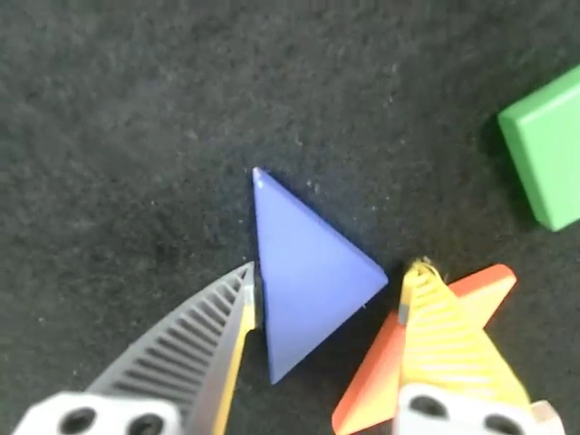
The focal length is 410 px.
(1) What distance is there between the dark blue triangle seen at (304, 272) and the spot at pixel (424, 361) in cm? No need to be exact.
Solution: Roughly 4 centimeters.
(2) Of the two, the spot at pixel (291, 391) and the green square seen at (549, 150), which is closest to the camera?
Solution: The green square seen at (549, 150) is closer.
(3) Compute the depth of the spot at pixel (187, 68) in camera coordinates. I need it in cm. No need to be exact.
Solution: About 9 centimeters.
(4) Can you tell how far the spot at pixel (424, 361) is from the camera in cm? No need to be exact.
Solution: Somewhere near 8 centimeters.
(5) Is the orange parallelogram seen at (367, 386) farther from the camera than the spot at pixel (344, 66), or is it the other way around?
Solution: The orange parallelogram seen at (367, 386) is the more distant one.
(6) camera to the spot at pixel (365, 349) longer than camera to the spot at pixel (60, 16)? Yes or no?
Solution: Yes.
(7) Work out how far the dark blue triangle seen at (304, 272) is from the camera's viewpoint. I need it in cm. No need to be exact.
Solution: 11 centimeters from the camera.
